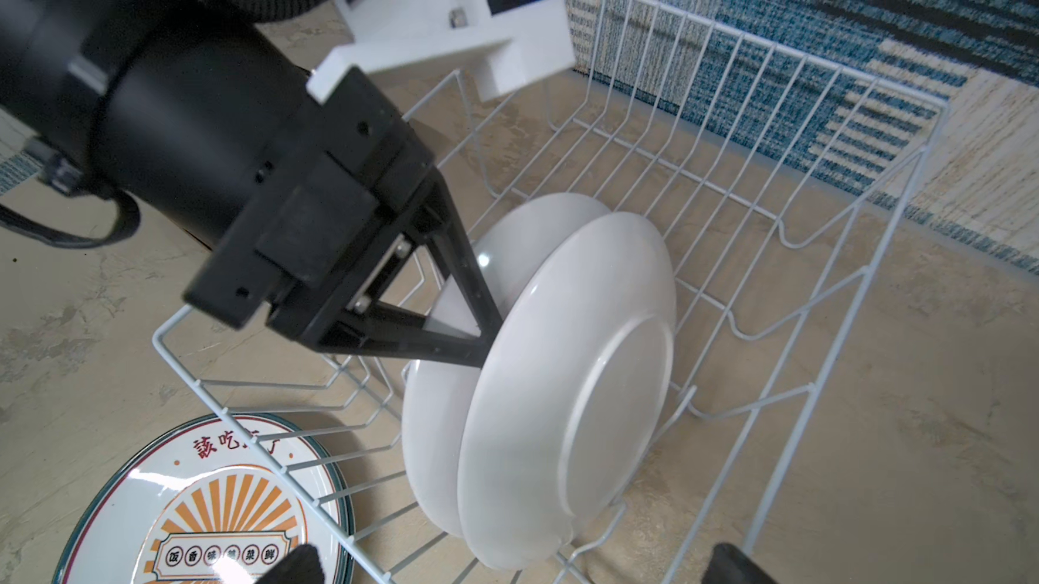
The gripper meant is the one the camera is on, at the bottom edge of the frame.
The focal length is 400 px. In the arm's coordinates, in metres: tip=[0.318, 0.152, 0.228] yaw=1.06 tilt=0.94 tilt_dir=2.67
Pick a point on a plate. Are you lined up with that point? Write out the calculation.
Plate: pixel (194, 518)
Spot straight below the gripper: (523, 567)
Offset right in the picture ≈ -0.251 m
Offset up in the picture ≈ 0.031 m
Picture right, in the arm's axes = (cos(yaw), sin(yaw)) = (cos(1.06), sin(1.06)) = (0.489, 0.872)
Picture up, in the arm's axes = (-sin(yaw), cos(yaw)) = (-0.872, 0.489)
Move = offset right × picture right + offset up × picture up = -0.251 × (0.489, 0.872) + 0.031 × (-0.872, 0.489) = (-0.150, -0.204) m
Target = tip + move = (0.318, 0.152) + (-0.150, -0.204) = (0.168, -0.052) m
Length of the move = √((-0.150)² + (-0.204)²) = 0.253 m
Lined up (within 0.02 m)? 0.253 ≥ 0.02, so no
